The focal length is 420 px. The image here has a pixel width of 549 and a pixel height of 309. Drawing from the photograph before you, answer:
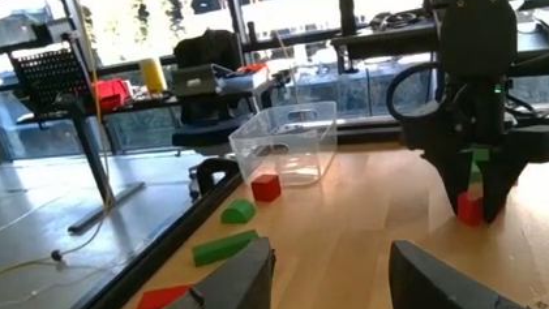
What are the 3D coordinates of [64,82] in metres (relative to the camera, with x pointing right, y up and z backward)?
(-1.196, 0.404, -2.493)

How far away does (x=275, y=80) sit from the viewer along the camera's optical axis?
2.34 metres

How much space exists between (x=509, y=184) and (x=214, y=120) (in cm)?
240.7

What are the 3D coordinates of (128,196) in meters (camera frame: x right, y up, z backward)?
(-1.182, -0.344, -3.467)

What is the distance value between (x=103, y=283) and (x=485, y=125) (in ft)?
1.38

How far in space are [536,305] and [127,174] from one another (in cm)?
386.5

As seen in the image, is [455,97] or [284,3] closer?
[455,97]

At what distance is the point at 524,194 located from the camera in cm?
48.4

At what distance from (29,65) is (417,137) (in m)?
2.58

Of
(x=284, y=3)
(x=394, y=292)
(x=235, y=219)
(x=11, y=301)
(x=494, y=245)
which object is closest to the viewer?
(x=394, y=292)

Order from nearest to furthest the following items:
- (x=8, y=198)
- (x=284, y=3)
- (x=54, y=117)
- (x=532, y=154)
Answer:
(x=532, y=154), (x=54, y=117), (x=284, y=3), (x=8, y=198)

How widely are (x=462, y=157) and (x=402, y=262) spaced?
40.5 cm

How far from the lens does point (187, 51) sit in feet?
7.42

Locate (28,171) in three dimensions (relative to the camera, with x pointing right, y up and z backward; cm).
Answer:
(-266.0, -19.1, -465.9)

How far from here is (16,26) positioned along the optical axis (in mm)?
3000

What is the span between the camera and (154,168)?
384.2cm

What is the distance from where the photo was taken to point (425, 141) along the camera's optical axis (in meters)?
0.45

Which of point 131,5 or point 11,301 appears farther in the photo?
point 131,5

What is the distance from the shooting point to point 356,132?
0.79 m

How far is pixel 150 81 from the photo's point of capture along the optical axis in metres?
2.37

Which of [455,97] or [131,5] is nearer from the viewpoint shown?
[455,97]

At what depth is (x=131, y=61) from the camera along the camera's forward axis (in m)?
3.56

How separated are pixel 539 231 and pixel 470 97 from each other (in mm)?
154
